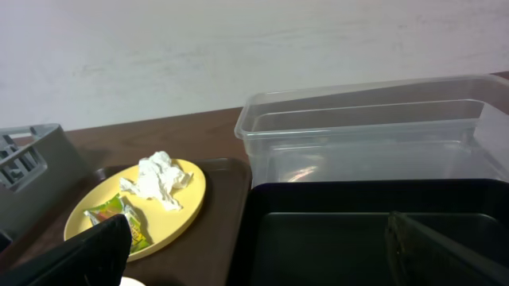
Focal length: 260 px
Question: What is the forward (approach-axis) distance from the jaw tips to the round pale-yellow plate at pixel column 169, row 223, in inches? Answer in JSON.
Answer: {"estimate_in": 7.1}

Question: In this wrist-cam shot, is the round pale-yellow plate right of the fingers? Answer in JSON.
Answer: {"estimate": false}

